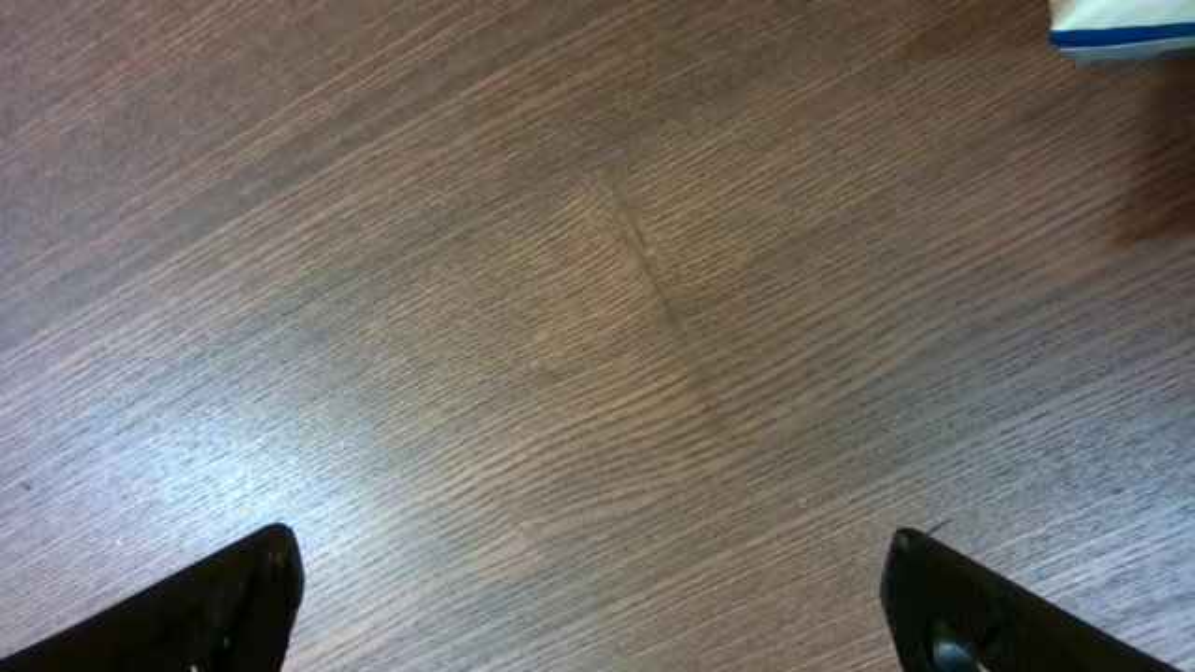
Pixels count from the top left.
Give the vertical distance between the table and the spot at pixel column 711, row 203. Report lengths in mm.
0mm.
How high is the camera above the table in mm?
196mm.
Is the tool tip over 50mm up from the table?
Yep.
